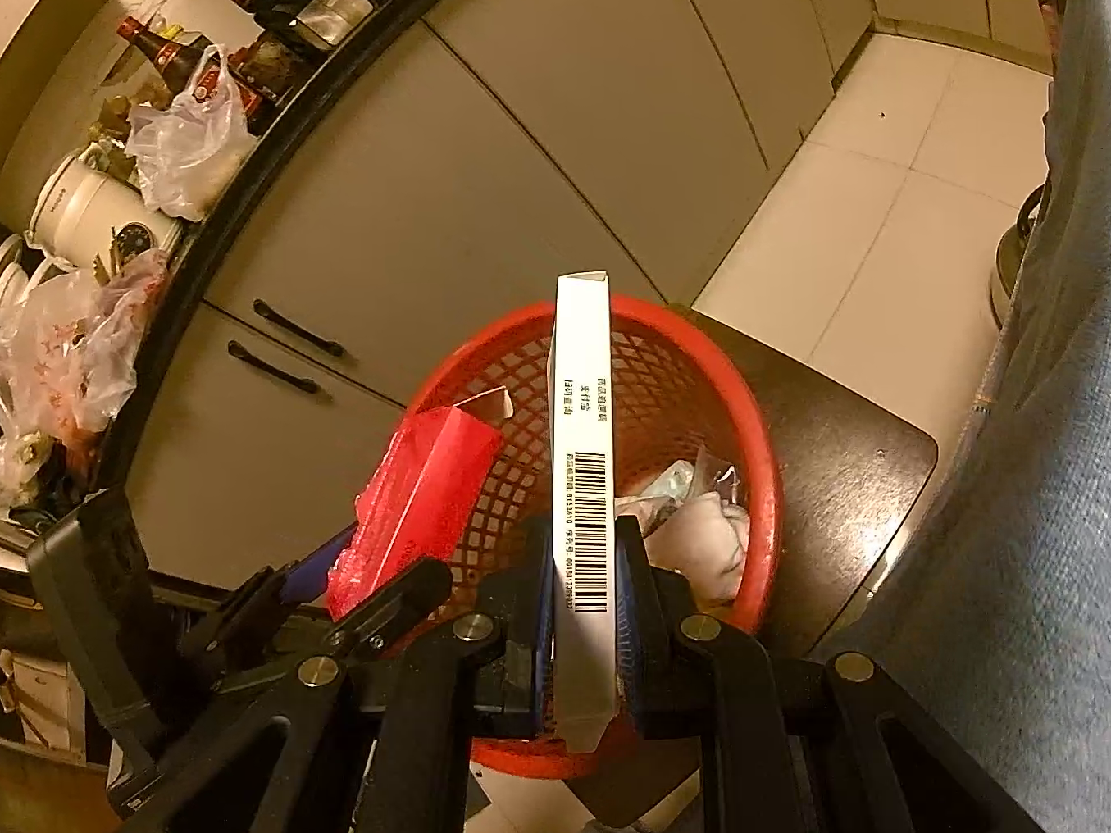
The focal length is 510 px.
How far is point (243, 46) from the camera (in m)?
0.55
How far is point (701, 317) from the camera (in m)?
0.41
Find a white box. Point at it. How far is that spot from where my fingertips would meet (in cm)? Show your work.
Where the fingertips would meet: pixel (580, 536), depth ≈ 12.9 cm
White box: pixel (582, 330), depth ≈ 12.5 cm
Forward = object depth - fingertip depth = 12.5 - 12.9 = -0.4 cm
Right of the fingertips ≈ 0.1 cm
Down from the fingertips ≈ -5.3 cm
Total distance = √(forward² + right² + down²) = √((-0.4)² + 0.1² + (-5.3)²) = 5.3 cm
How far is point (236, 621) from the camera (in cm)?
16.8
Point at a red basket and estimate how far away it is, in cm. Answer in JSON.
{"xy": [655, 396], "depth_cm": 26.7}
